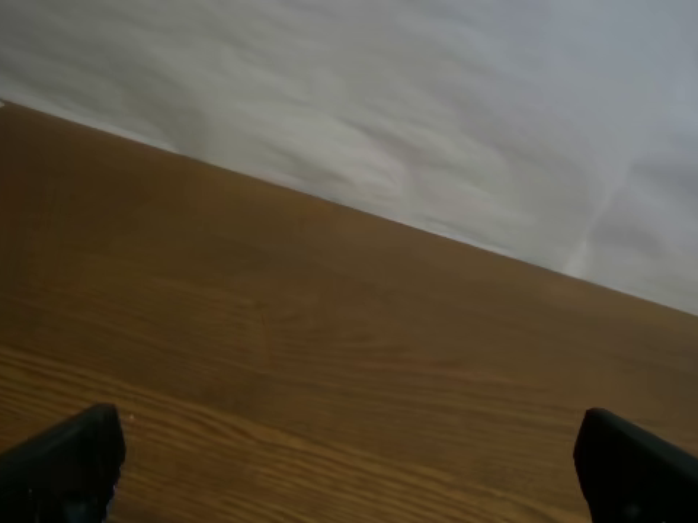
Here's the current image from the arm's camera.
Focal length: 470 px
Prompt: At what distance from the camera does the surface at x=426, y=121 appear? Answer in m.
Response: 0.582 meters

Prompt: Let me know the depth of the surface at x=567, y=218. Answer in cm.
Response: 62.0 centimeters

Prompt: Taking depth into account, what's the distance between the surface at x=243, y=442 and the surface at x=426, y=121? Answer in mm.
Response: 439 millimeters

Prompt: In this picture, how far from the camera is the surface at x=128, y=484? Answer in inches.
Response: 9.8 inches

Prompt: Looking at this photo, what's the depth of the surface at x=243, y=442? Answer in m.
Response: 0.290 meters

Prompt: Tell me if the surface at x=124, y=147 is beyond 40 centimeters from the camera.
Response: Yes

